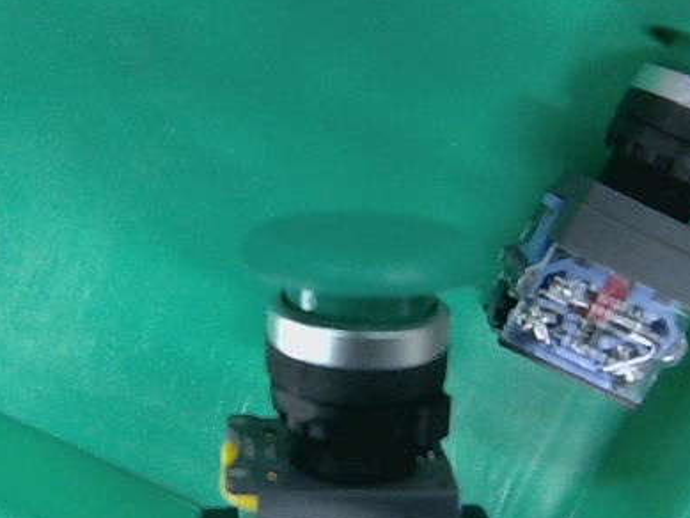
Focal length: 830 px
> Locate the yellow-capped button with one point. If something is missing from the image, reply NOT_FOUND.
NOT_FOUND
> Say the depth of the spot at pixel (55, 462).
Around 21.3 cm.
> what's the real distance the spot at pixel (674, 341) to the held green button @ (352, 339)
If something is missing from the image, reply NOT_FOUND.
8.0 cm or so.
